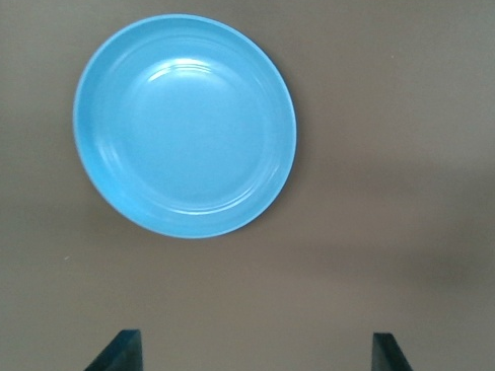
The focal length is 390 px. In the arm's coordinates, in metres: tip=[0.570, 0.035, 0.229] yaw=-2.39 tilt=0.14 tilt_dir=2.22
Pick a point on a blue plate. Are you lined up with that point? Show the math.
Blue plate: at (186, 116)
Going straight down, the gripper lands at: (276, 199)
Gap right in the image ≈ -0.083 m
Gap up in the image ≈ 0.082 m
Image right, in the arm's axes = (cos(yaw), sin(yaw)) = (cos(-2.39), sin(-2.39)) = (-0.731, -0.683)
Image up, in the arm's axes = (-sin(yaw), cos(yaw)) = (0.683, -0.731)
Move = gap right × image right + gap up × image up = -0.083 × (-0.731, -0.683) + 0.082 × (0.683, -0.731) = (0.117, -0.003) m
New position = tip + move = (0.570, 0.035) + (0.117, -0.003) = (0.687, 0.032) m
Distance to move = √(0.117² + (-0.003)²) = 0.117 m
Lined up (within 0.02 m)? 0.117 ≥ 0.02, so no
